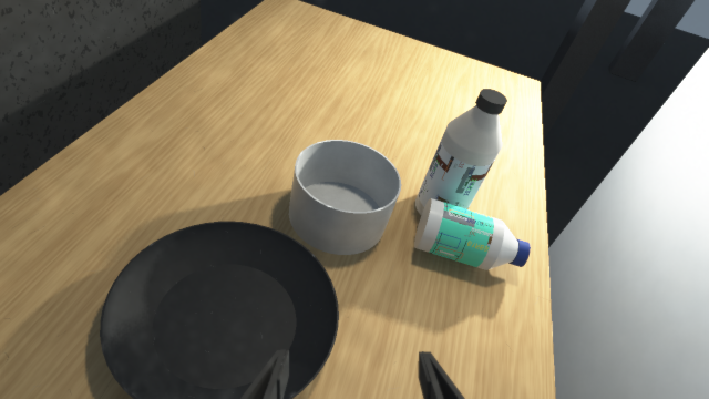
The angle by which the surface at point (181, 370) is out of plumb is 89°.
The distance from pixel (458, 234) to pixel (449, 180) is 67 millimeters.
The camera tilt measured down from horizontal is 43°.
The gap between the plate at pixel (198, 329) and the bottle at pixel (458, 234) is 115 millimeters.
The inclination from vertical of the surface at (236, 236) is 53°.
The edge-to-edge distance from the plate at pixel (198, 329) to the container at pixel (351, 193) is 25 millimeters.
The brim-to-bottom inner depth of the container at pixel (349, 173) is 66 millimeters.
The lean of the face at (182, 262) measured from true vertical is 60°.
